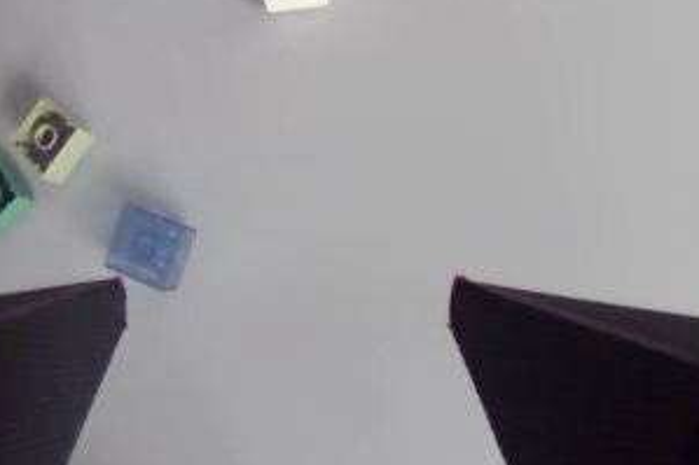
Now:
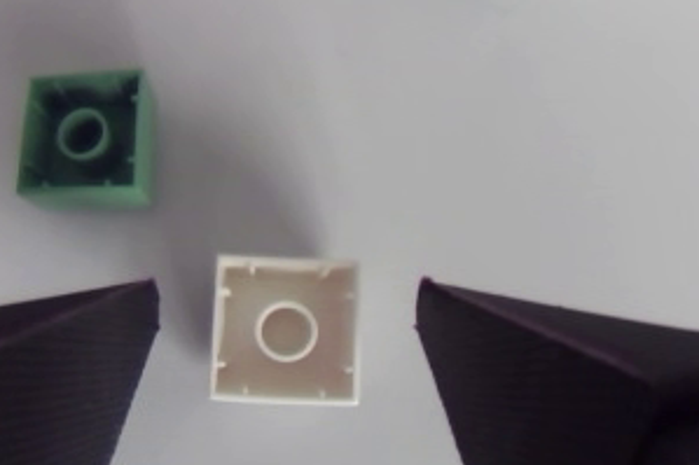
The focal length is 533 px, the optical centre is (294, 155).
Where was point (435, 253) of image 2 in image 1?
out of view
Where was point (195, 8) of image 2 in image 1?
out of view
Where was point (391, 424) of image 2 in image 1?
[354, 19]
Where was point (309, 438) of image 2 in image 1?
[315, 30]
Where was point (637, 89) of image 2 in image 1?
out of view
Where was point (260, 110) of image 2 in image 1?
out of view
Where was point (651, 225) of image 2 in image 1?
out of view
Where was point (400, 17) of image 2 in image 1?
out of view
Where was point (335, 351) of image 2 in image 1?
out of view
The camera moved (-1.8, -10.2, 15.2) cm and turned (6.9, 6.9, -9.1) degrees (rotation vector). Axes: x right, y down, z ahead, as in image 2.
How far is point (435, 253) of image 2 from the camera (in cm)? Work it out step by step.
Match in image 1: out of view, so can't triangulate
Depth ≈ 13.8 cm
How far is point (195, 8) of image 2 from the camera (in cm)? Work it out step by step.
Match in image 1: out of view, so can't triangulate
Depth ≈ 16.1 cm
